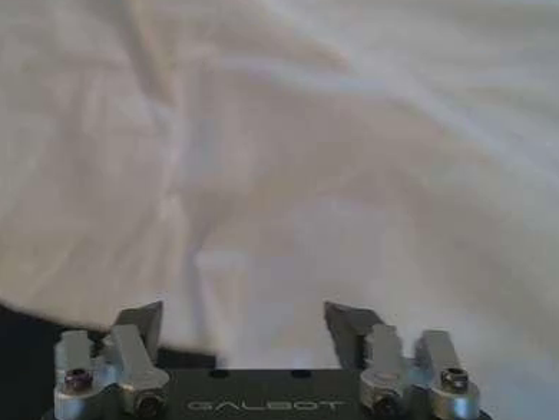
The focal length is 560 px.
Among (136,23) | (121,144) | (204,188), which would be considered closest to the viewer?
(204,188)

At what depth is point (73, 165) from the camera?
1.451ft

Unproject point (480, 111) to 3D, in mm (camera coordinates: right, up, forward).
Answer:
(124, 62, 360)

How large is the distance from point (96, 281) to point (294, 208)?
0.136 meters

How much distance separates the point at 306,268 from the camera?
33.1cm

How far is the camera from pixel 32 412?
288mm

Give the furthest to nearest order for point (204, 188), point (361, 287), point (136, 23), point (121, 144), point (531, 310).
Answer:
point (136, 23) → point (121, 144) → point (204, 188) → point (361, 287) → point (531, 310)

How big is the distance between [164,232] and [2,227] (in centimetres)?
13.4

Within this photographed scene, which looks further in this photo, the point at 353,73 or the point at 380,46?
the point at 353,73

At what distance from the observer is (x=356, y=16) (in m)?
0.454

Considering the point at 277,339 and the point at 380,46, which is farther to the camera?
the point at 380,46

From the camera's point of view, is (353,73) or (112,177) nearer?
(112,177)

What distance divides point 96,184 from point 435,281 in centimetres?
25.9

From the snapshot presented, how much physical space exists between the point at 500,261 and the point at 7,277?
12.12 inches

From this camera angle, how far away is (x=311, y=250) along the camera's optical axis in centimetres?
34.0

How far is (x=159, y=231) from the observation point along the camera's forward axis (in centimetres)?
37.8

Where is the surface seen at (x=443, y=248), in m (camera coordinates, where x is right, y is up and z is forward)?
(0.090, -0.021, 0.325)

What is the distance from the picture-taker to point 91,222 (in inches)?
15.70

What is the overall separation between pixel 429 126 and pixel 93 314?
26.2 cm

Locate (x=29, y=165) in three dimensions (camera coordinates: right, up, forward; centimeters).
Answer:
(-20.8, 3.7, 44.6)

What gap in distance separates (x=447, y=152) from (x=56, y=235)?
27.7 cm

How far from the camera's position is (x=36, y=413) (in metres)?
0.287

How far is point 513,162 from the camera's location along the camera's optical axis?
0.345 m
